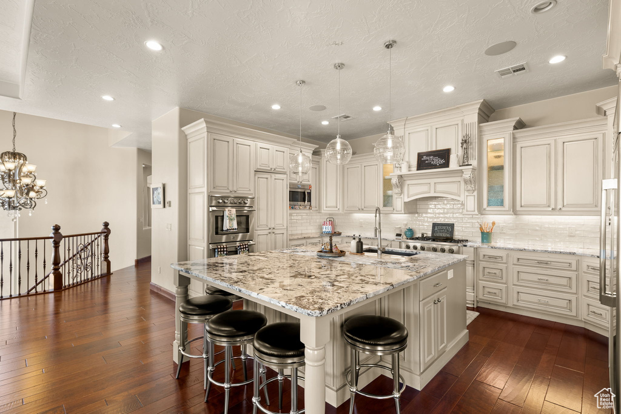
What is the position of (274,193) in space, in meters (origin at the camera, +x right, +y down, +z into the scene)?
(-0.65, -0.25, 5.32)

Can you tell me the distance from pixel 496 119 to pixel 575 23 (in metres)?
2.37

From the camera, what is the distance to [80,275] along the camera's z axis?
6.10 metres

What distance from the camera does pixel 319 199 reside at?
6.75 metres

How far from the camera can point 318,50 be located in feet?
9.70

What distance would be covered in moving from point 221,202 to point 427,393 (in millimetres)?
3486

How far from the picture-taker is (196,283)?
4.75 meters

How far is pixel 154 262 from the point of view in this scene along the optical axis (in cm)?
530

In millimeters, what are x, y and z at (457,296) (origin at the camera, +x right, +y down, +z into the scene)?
(1463, 893, 2936)

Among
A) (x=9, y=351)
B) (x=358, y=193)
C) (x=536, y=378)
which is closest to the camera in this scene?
(x=536, y=378)

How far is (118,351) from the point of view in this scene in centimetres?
300

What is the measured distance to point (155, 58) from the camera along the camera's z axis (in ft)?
10.2

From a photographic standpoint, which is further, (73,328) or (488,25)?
(73,328)

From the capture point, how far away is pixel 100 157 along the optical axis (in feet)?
25.1

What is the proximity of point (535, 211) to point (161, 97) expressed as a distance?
554 centimetres

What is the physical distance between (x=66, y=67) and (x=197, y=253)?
275 centimetres

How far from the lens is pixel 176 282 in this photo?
2561 mm

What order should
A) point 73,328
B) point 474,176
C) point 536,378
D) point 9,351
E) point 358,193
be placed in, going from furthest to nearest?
point 358,193 → point 474,176 → point 73,328 → point 9,351 → point 536,378

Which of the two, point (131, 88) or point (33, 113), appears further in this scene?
point (33, 113)

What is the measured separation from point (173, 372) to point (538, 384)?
10.1ft

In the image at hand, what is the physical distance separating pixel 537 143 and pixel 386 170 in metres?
2.37

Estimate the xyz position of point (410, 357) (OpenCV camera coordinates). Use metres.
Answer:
(0.81, 1.23, 2.39)
